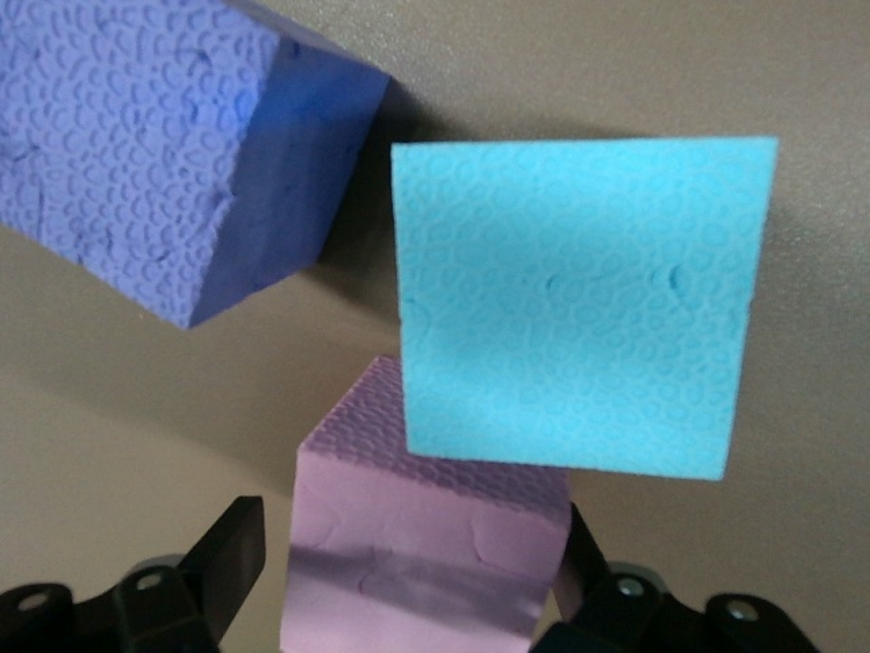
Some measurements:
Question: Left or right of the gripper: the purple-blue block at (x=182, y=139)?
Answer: left

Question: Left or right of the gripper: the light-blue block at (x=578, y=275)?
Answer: right

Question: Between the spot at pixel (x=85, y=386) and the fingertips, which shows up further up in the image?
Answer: the spot at pixel (x=85, y=386)

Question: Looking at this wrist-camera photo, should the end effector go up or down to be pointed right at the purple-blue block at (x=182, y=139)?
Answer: up

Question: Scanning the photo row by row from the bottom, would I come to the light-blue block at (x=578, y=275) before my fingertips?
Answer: no

